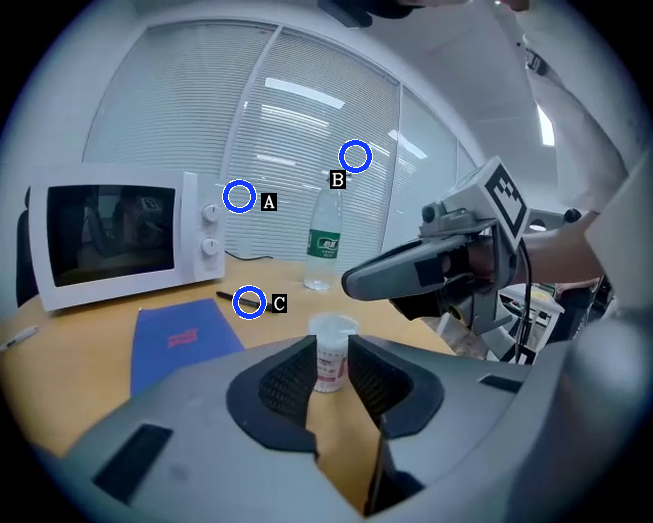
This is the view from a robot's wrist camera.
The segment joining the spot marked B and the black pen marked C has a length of 102.6 cm.
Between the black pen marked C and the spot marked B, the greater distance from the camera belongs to the spot marked B.
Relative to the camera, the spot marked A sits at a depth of 68.9 cm.
